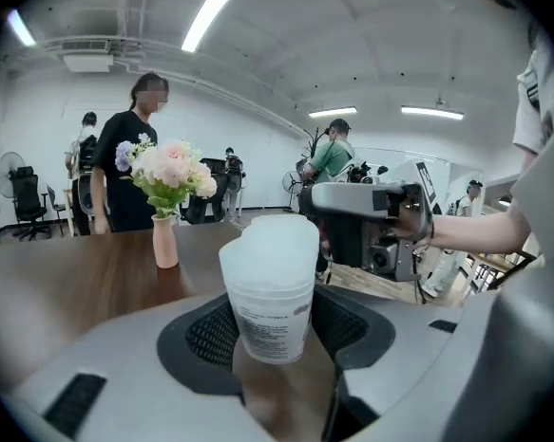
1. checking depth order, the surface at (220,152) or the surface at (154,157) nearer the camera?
The surface at (154,157).
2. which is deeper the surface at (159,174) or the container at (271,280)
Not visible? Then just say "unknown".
The surface at (159,174).
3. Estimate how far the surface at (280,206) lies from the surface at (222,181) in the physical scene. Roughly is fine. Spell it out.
Three hundred forty-four centimetres.
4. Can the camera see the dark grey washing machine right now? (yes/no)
No.
